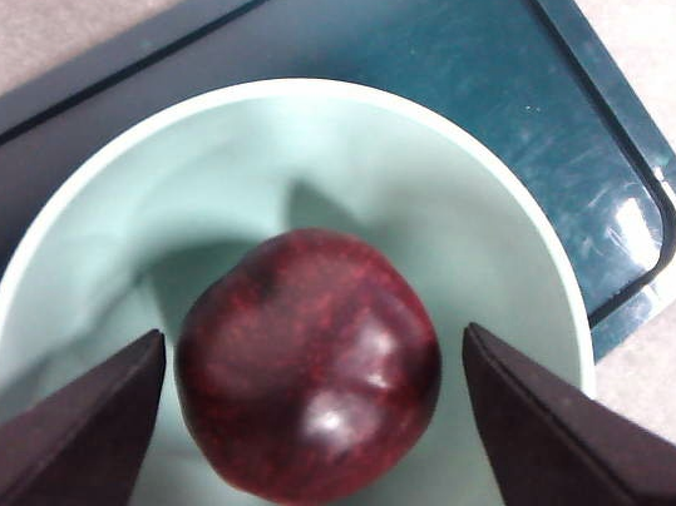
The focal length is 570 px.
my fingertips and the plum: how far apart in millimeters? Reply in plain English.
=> Around 16 millimetres to the plum.
